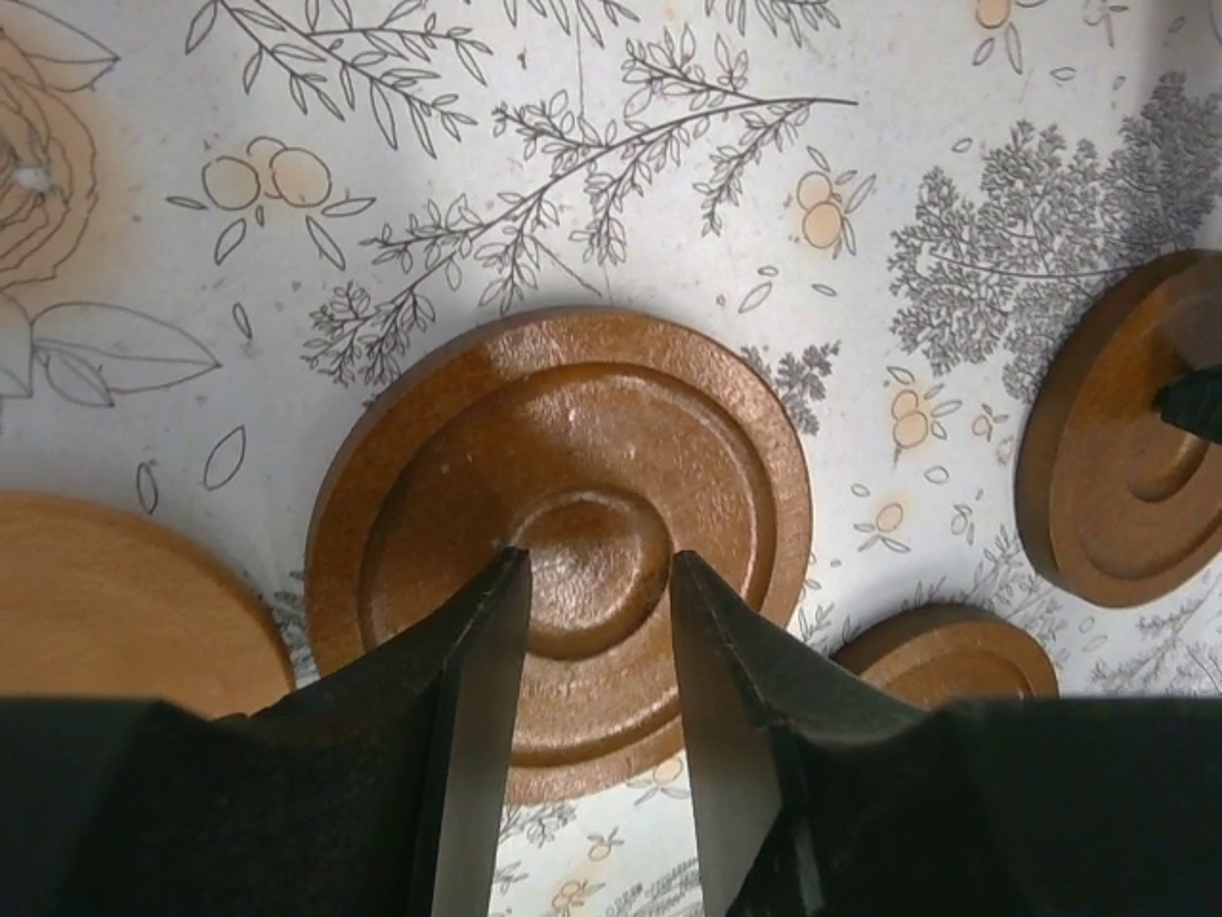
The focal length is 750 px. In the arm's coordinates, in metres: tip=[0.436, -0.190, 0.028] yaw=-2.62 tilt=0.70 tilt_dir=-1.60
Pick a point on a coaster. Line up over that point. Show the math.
Coaster: pixel (604, 440)
Spot straight below the gripper: (584, 549)
Error right in the picture ≈ 0.003 m
Error up in the picture ≈ 0.024 m
Picture right, in the arm's axes = (cos(yaw), sin(yaw)) = (cos(-2.62), sin(-2.62)) = (-0.867, -0.498)
Picture up, in the arm's axes = (-sin(yaw), cos(yaw)) = (0.498, -0.867)
Move = error right * picture right + error up * picture up = 0.003 * (-0.867, -0.498) + 0.024 * (0.498, -0.867) = (0.009, -0.022) m
New position = tip + move = (0.436, -0.190) + (0.009, -0.022) = (0.445, -0.212) m
Distance to move = sqrt(0.009^2 + (-0.022)^2) = 0.024 m
Lined up to begin with (within 0.02 m)? 0.024 >= 0.02, so no
